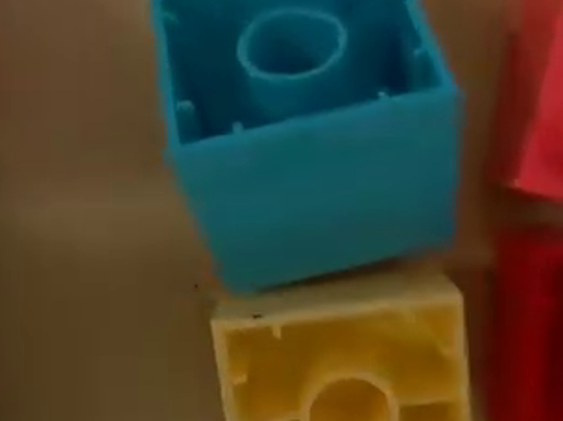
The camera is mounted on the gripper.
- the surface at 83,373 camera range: 4.6 in
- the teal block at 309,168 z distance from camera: 3.4 in
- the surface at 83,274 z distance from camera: 4.6 in
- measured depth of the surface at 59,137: 4.5 in
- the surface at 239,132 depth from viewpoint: 3.3 in
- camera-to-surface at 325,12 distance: 3.9 in
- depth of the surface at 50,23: 4.4 in
